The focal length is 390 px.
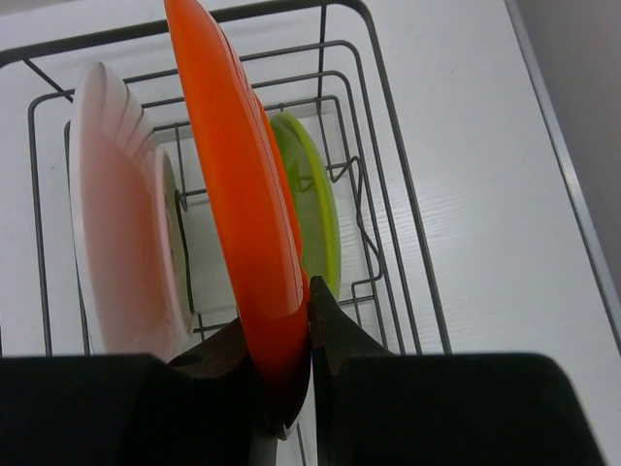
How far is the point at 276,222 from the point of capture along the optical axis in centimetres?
8.0

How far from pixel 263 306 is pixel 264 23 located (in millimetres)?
351

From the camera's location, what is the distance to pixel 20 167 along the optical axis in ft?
1.118

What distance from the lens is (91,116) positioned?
0.142 m

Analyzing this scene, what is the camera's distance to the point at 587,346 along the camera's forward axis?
1.018ft

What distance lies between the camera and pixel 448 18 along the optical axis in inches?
13.98

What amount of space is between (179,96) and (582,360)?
1.356ft

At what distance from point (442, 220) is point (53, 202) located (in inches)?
13.41

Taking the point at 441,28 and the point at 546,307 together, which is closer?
the point at 546,307

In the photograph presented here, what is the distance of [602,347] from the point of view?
0.310 meters

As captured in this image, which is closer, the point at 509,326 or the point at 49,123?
the point at 509,326

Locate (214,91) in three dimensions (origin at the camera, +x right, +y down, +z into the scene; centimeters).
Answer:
(-1.9, -2.9, 7.6)

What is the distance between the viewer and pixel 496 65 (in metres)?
0.347

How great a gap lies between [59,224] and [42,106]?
114mm

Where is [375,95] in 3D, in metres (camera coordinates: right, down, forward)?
(0.057, -0.126, 0.343)

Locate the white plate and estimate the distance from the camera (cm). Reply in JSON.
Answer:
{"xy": [112, 223], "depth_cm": 14.1}

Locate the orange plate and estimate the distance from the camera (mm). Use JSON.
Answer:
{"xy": [243, 194], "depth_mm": 76}

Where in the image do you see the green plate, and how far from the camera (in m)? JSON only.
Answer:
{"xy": [315, 204], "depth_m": 0.191}

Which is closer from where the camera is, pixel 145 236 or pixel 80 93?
pixel 80 93

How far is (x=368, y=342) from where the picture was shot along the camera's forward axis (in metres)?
0.084
